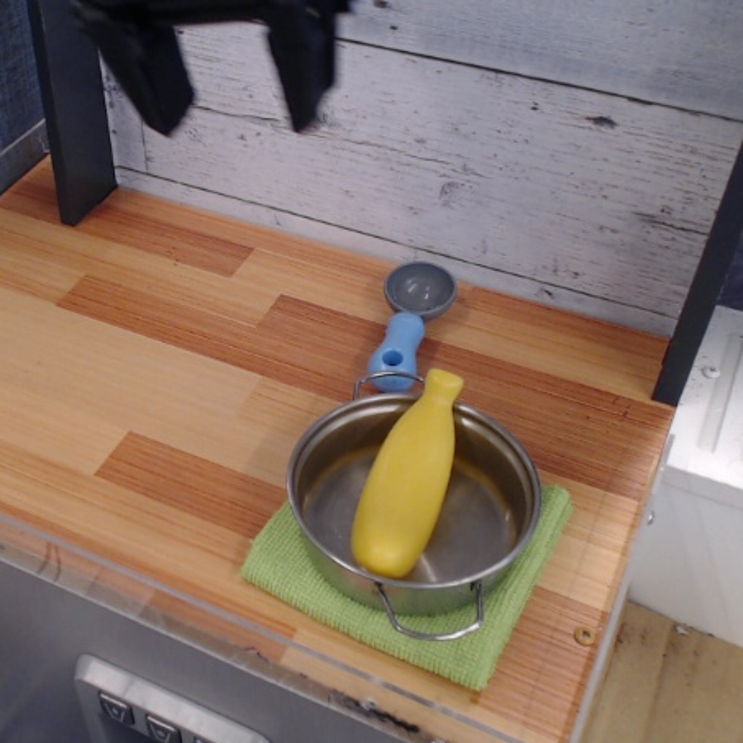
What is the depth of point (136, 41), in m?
0.343
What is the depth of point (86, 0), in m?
0.345
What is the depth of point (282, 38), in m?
0.315
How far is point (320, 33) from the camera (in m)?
0.320
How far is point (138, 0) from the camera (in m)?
0.337
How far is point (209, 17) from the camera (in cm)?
33.0
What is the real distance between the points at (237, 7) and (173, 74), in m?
0.050
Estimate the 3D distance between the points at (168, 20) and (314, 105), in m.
0.057
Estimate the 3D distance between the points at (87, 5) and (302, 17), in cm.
7.8
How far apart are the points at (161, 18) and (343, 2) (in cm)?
6.6
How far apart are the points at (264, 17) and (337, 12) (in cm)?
2.3
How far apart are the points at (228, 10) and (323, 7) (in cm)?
3.3
